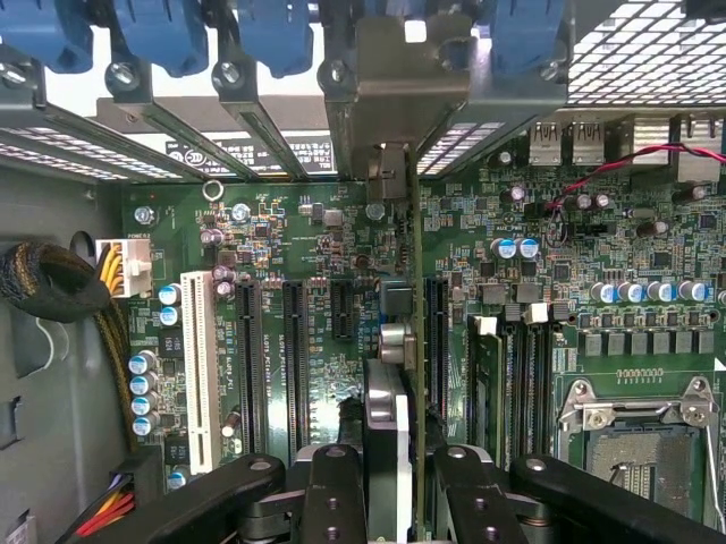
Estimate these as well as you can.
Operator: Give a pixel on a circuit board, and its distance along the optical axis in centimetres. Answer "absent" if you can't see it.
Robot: <284, 238>, 19.5cm
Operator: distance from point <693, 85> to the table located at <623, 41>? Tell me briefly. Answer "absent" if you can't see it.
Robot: absent
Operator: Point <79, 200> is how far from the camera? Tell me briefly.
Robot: Estimated at 17.5cm.
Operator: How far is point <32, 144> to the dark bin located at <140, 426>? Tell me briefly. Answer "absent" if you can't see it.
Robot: absent
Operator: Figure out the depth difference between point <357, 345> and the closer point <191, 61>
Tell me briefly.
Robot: Point <357, 345> is farther by 12.1cm.
